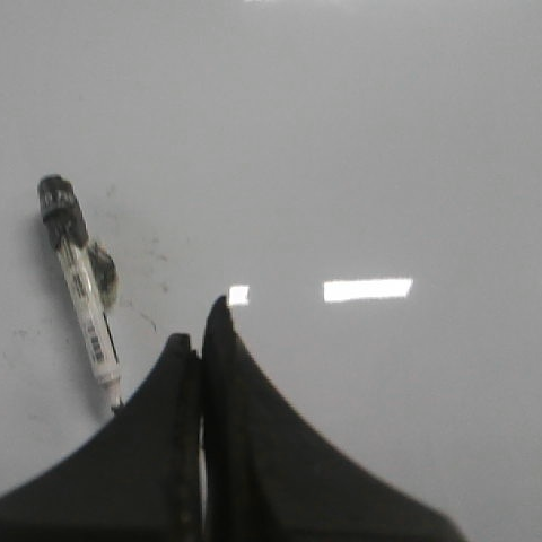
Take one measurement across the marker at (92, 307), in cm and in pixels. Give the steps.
True span ≈ 12.8 cm
Endpoints: (49, 177), (120, 392)
Apparent span = sqrt((120 - 49)^2 + (392 - 177)^2) = 226 px
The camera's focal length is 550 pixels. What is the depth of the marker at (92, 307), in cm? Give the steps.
Distance from the camera = focal length * true span / apparent span = 550 * 12.8 / 226 = 31.2 cm
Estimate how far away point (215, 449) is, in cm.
9.9
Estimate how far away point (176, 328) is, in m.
0.333
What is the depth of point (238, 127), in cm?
35.2
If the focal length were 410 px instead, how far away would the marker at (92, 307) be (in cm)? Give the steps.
Distance from the camera = focal length * true span / apparent span = 410 * 12.8 / 226 = 23.2 cm
